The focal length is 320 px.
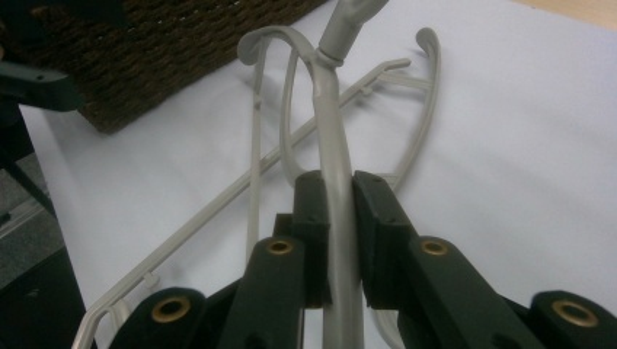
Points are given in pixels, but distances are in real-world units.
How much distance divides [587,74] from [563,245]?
16.7 cm

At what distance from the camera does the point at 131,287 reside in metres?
0.213

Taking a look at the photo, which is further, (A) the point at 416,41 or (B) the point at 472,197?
(A) the point at 416,41

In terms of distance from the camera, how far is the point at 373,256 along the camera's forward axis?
0.252ft

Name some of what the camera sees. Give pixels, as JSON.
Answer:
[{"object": "grey hanger", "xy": [335, 175]}]

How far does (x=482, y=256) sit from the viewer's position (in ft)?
0.671

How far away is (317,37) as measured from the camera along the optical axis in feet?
1.208

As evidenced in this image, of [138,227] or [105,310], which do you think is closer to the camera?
[105,310]

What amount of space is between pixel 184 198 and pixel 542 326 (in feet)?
0.859

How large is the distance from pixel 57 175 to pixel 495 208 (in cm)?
39.2

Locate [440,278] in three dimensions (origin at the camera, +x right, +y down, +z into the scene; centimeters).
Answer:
(2.5, 2.0, 6.0)

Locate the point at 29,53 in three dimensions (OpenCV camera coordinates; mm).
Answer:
(-225, -98, 254)

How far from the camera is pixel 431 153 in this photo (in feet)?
0.835

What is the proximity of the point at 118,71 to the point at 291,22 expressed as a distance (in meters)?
0.205

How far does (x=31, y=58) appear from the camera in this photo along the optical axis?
0.257 m

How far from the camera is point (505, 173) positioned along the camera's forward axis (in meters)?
0.233

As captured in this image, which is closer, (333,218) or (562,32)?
(333,218)

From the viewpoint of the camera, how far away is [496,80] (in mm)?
285
